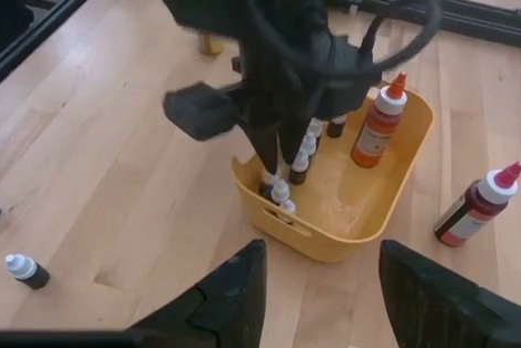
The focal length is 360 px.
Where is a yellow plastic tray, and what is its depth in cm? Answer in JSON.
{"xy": [345, 199], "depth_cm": 39.3}
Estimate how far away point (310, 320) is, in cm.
32.4
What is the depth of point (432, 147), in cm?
45.5
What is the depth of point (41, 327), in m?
0.299
